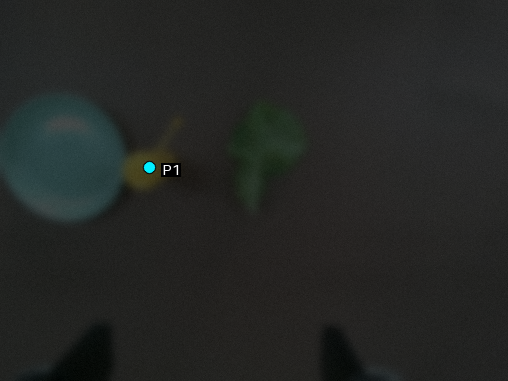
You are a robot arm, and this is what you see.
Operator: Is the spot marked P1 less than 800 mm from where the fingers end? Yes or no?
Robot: Yes
